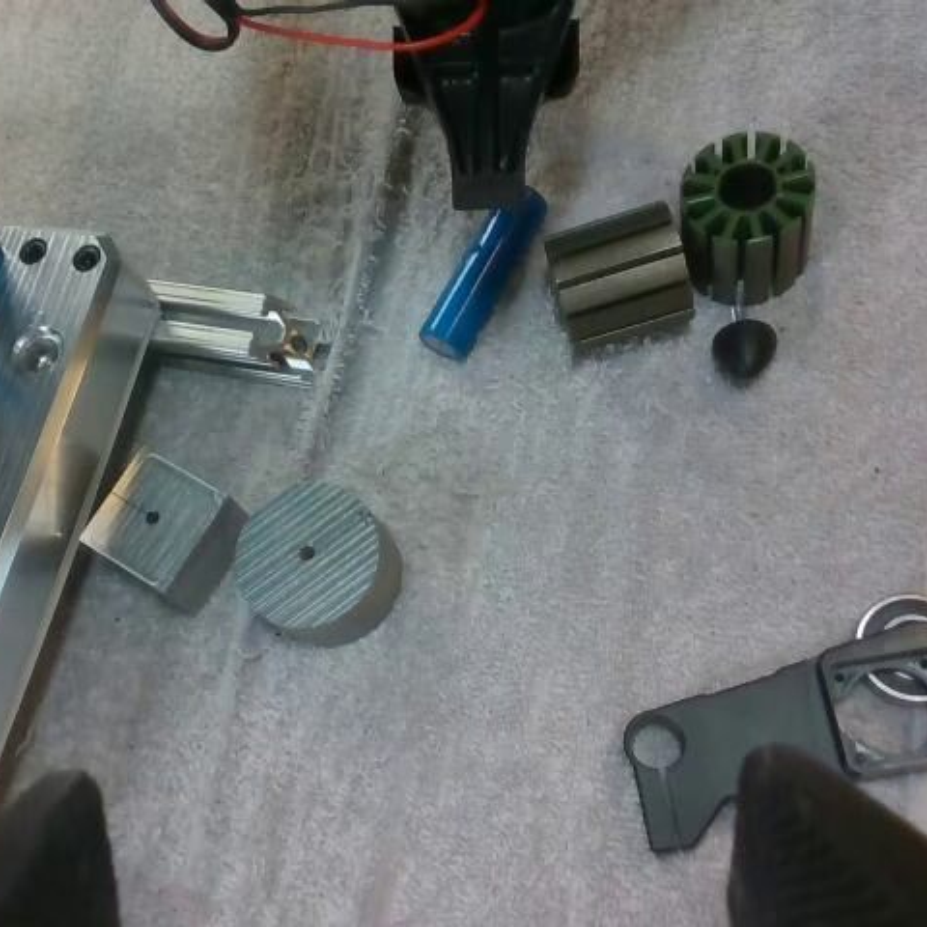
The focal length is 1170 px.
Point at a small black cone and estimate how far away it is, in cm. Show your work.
Pixel: (744, 348)
Edge pixels: (723, 327), (764, 368)
Size in pixels = √((764 - 723)² + (368 - 327)²) = 58 px
Physical size ≈ 1.8 cm
Depth = focal length × physical size / size in pixels = 1170 × 1.8 / 58 = 36.3 cm
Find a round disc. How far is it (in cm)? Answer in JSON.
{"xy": [315, 561], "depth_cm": 37.7}
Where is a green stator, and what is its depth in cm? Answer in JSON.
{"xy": [748, 203], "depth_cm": 37.2}
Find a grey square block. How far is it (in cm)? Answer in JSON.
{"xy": [161, 528], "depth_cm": 39.6}
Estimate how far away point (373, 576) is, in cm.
37.0
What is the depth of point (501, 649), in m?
0.379
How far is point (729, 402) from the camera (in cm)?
38.7
